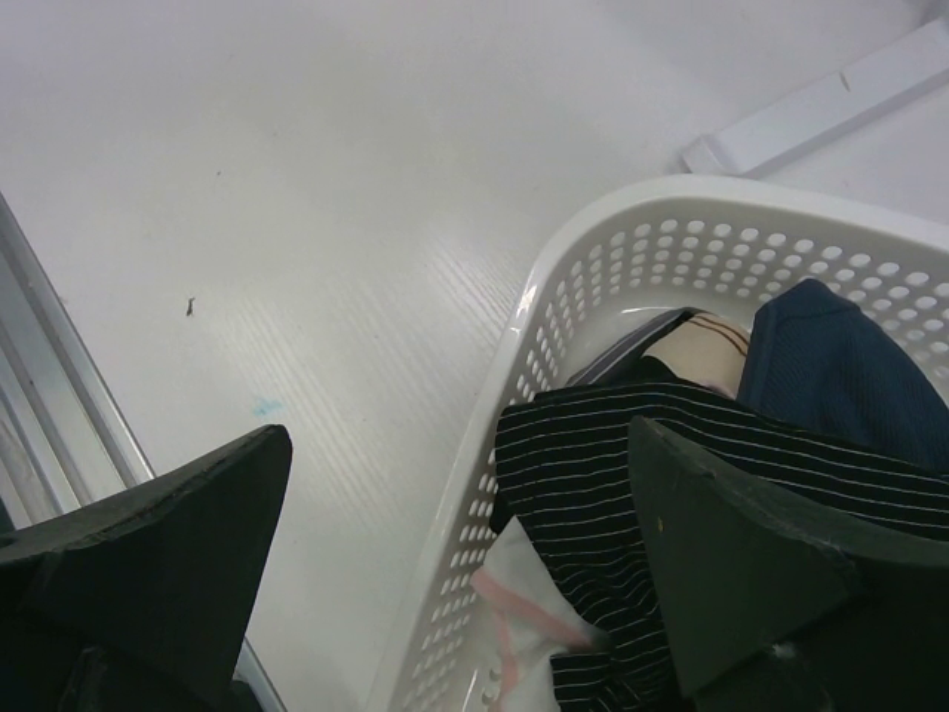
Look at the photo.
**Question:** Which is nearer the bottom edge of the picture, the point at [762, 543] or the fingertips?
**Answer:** the point at [762, 543]

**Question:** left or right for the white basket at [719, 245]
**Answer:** right

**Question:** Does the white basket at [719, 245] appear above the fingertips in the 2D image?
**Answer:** yes

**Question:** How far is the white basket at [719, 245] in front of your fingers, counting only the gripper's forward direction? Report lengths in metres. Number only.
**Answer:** 0.134

